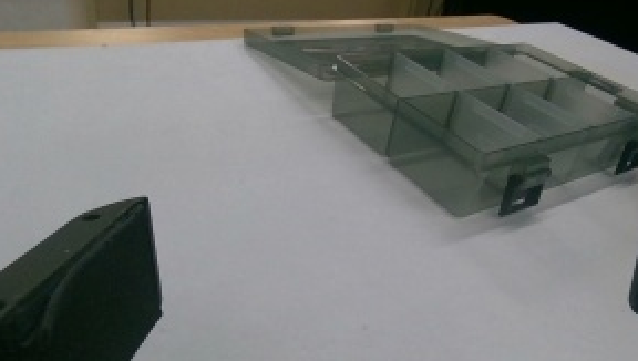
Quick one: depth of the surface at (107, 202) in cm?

23

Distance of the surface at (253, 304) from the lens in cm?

19

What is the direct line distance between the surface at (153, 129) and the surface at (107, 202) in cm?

7

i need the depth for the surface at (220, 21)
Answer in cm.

163

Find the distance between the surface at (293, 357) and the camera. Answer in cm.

17

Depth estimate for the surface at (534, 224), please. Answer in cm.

25

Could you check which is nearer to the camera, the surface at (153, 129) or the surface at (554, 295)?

surface at (554, 295)

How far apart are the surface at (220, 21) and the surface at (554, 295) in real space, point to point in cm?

159

